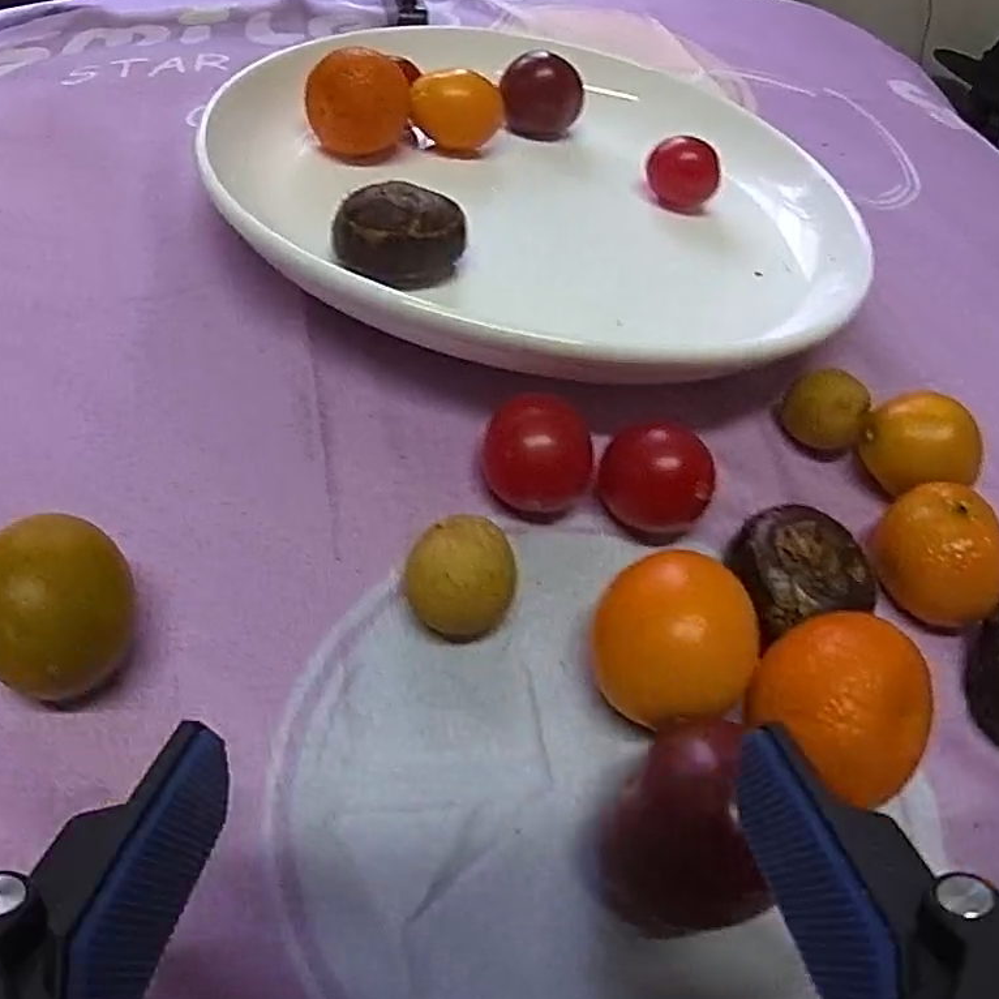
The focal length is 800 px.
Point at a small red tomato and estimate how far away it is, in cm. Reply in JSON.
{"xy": [539, 444], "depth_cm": 19.3}
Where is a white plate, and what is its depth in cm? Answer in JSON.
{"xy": [582, 279], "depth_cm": 26.2}
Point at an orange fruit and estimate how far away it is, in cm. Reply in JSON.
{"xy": [850, 685], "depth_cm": 14.6}
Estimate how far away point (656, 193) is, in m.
0.31
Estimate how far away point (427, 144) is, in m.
0.31
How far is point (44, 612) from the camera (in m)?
0.14
